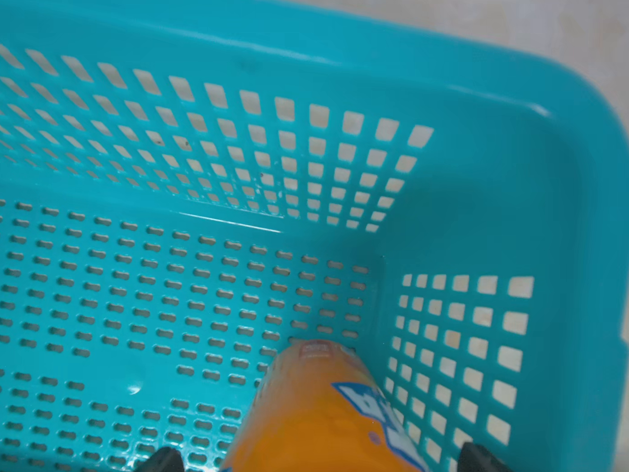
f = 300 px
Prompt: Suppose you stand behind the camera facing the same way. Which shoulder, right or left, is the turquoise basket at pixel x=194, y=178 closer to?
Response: left

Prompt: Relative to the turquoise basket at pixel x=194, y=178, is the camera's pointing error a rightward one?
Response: yes

